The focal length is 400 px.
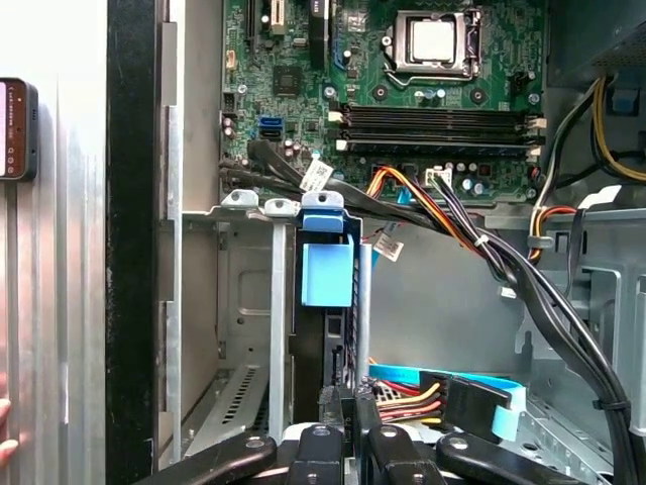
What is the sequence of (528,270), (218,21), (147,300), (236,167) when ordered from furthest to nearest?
(218,21), (236,167), (528,270), (147,300)

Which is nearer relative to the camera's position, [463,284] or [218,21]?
[218,21]

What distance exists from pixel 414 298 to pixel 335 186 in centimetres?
13.7

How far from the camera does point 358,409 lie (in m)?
0.138

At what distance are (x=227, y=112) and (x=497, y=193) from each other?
0.213m

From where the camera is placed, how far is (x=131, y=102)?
0.146m

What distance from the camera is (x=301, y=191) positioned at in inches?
9.56

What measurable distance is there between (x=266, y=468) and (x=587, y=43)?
0.320 m

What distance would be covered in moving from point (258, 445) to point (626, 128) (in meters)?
0.366

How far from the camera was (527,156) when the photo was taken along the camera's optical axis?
293 millimetres

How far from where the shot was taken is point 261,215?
0.182 m

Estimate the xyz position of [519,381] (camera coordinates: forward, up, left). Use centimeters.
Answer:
(32.8, -11.1, -16.2)

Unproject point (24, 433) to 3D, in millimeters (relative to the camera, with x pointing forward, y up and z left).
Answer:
(329, -155, 248)

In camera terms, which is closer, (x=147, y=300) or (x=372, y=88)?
(x=147, y=300)

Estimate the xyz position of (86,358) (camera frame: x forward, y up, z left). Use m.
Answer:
(0.326, -0.092, 0.195)

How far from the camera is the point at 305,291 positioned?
16.6 cm

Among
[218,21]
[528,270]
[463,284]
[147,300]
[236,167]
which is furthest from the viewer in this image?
[463,284]

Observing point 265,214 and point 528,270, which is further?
point 528,270

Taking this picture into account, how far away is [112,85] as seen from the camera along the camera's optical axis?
146mm

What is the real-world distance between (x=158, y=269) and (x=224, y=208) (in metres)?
0.037

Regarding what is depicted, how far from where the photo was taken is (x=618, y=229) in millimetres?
223

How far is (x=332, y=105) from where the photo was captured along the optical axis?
0.928 feet

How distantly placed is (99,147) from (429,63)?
0.875ft
